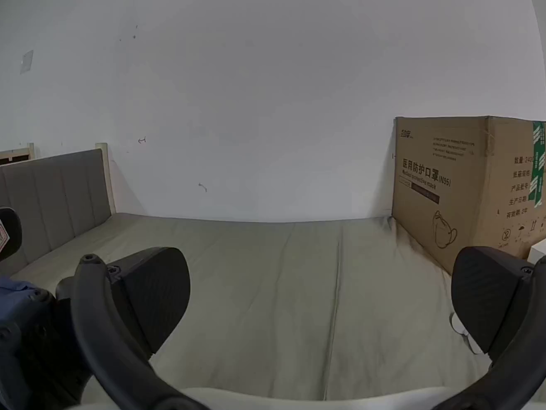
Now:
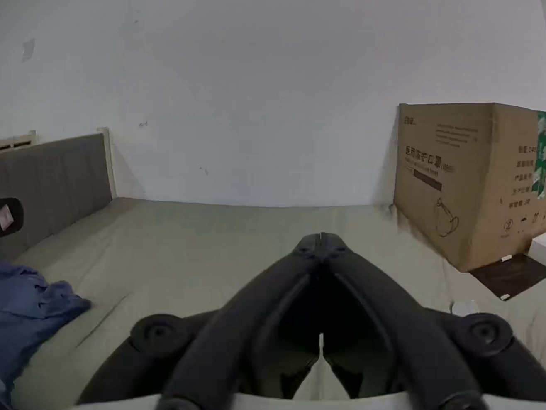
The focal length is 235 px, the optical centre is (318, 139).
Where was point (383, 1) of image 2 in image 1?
[378, 16]
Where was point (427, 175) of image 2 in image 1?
[425, 187]
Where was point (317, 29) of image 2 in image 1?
[313, 45]
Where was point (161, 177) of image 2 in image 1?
[160, 193]
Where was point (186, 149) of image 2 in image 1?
[184, 165]
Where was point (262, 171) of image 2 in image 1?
[261, 187]
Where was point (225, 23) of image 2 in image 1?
[221, 40]
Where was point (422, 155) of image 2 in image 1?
[420, 168]
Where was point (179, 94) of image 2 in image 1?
[177, 111]
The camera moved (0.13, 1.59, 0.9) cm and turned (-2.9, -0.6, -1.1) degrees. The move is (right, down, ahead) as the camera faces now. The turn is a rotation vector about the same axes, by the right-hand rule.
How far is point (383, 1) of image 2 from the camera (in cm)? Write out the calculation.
Match in image 1: (378, 16)
Lens distortion: too large to triangulate
Estimated depth ≈ 100.1 cm
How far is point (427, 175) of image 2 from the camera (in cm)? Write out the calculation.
Match in image 1: (425, 187)
Lens distortion: too large to triangulate
Estimated depth ≈ 82.2 cm
